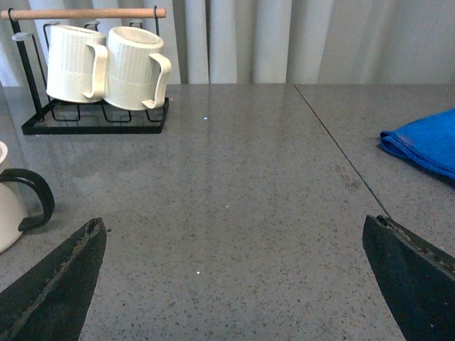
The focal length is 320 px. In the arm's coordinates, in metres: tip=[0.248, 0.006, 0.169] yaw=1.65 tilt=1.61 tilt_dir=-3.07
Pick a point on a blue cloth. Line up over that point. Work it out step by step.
Blue cloth: at (423, 145)
Going straight down, the gripper lands: below the image
Offset right in the image: about 0.292 m
Offset up in the image: about 0.305 m
Image right, in the arm's axes = (cos(yaw), sin(yaw)) = (cos(1.65), sin(1.65)) = (-0.079, 0.997)
Image up, in the arm's axes = (-sin(yaw), cos(yaw)) = (-0.997, -0.079)
Move = offset right * image right + offset up * image up = 0.292 * (-0.079, 0.997) + 0.305 * (-0.997, -0.079) = (-0.327, 0.267) m
Target = tip + move = (0.248, 0.006) + (-0.327, 0.267) = (-0.079, 0.273) m
Distance to move = sqrt((-0.327)^2 + 0.267^2) = 0.422 m
Lined up before the move (within 0.02 m)? 0.422 >= 0.02, so no
